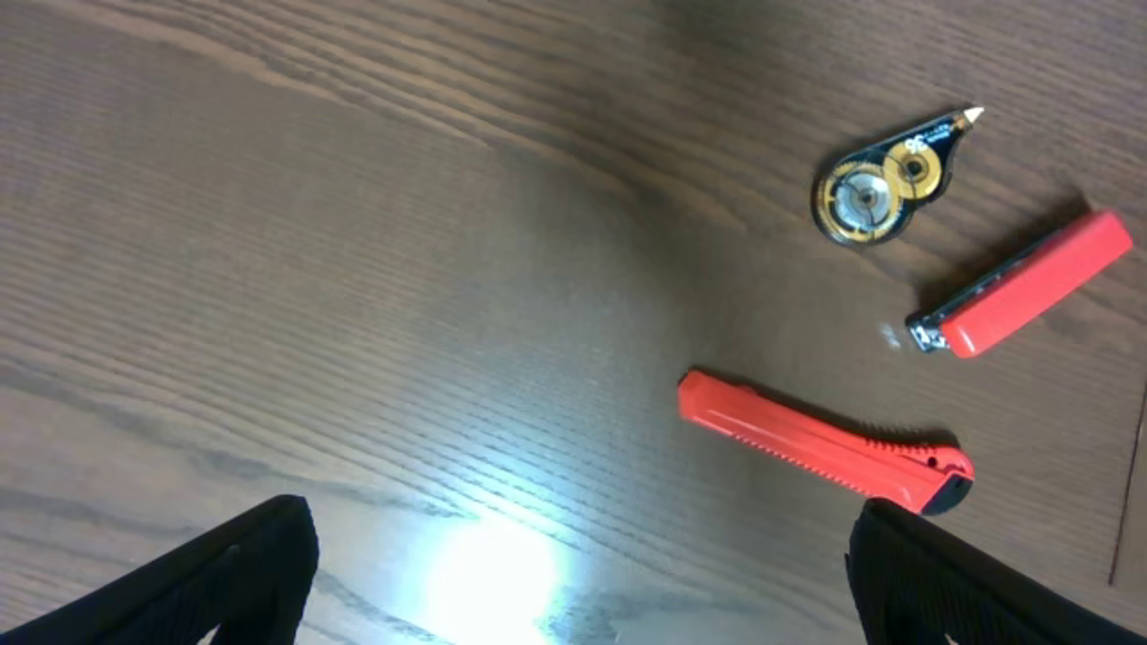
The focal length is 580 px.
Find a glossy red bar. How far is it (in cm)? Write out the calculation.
Position in the image: (1094, 240)
Opposite edges: (1019, 263), (1050, 305)
Span in the image = sqrt((1050 - 1019)^2 + (305 - 263)^2) = 52 px
Actual span ≈ 2.3 cm
Distance = focal length * actual span / span in the image = 580 * 2.3 / 52 = 25.7 cm
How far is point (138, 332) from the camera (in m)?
0.300
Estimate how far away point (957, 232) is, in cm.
29.7
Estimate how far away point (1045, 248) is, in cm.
26.8
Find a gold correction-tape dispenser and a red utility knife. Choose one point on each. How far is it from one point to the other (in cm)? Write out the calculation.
Gold correction-tape dispenser: at (889, 178), depth ≈ 28.5 cm
Red utility knife: at (922, 475), depth ≈ 28.1 cm
Offset across the image ≈ 14.6 cm
Depth offset = 28.5 - 28.1 = 0.4 cm
Total distance = sqrt(offset across the image^2 + depth offset^2) = sqrt(14.6^2 + 0.4^2) = 14.6 cm
